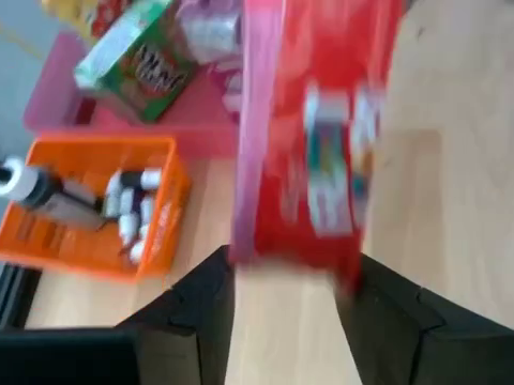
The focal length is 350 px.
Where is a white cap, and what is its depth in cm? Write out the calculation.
Pixel: (15, 190)
Opposite edges: (5, 197), (25, 166)
Span in the image = sqrt((25 - 5)**2 + (197 - 166)**2) = 37 px
Physical span ~ 2.7 cm
Distance from the camera = focal length * physical span / span in the image = 350 * 2.7 / 37 = 25.5 cm
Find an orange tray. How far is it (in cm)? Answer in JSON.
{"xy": [39, 244], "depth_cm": 30.4}
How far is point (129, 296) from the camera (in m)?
0.286
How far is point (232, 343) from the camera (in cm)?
24.9
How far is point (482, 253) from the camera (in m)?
0.216
